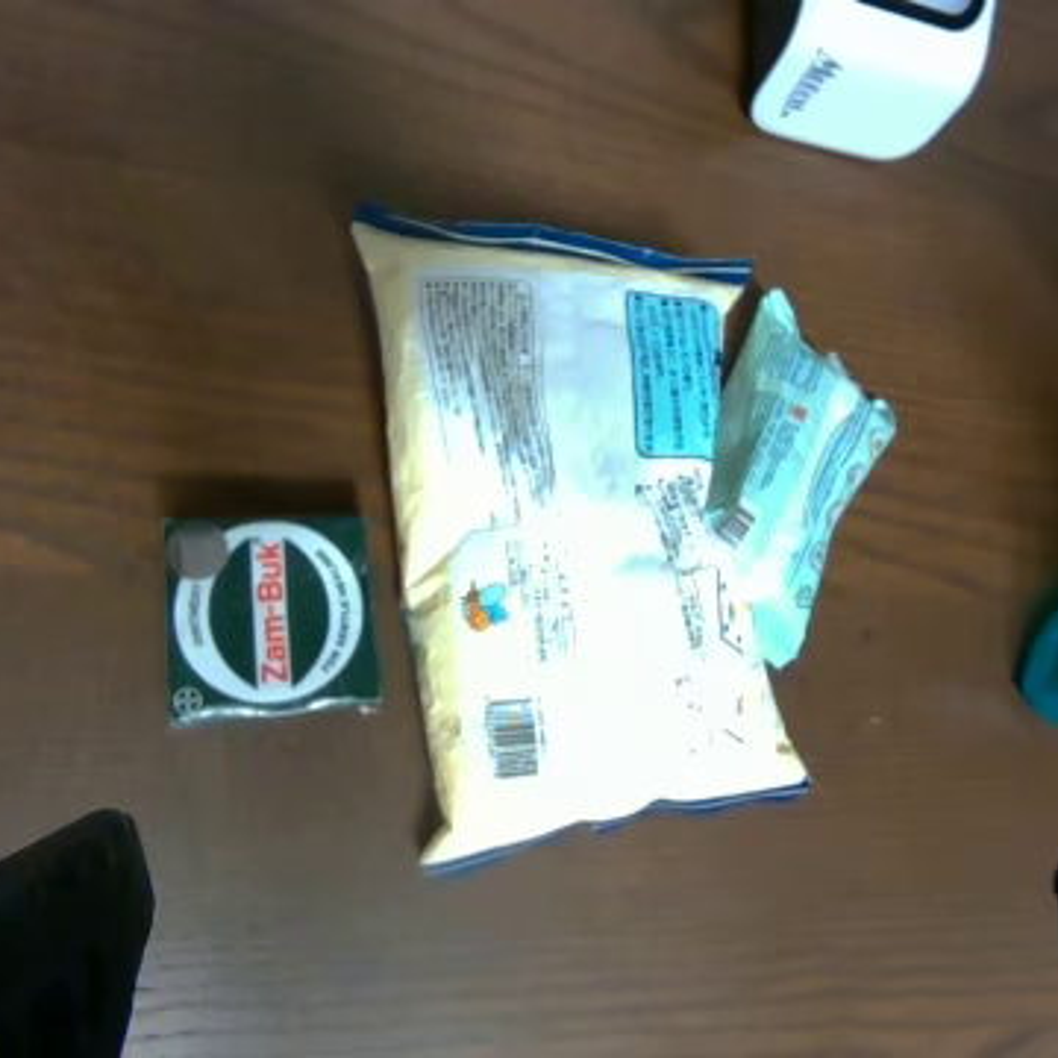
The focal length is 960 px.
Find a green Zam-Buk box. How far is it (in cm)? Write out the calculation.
Location: (271, 574)
Endpoints: (167, 623), (370, 618)
Apparent size = √((370 − 167)² + (623 − 618)²) = 203 px
Real size ≈ 5.9 cm
Distance from the camera = focal length × real size / apparent size = 960 × 5.9 / 203 = 27.9 cm
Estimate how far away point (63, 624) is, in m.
0.29
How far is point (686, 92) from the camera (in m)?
0.41
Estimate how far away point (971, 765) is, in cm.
40.3
